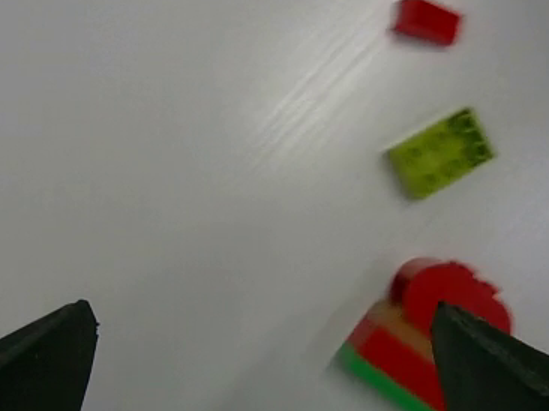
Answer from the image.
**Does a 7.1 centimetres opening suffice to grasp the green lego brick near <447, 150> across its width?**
Yes

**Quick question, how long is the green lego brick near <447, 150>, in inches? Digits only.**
2.0

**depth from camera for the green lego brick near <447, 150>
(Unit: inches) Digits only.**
12.1

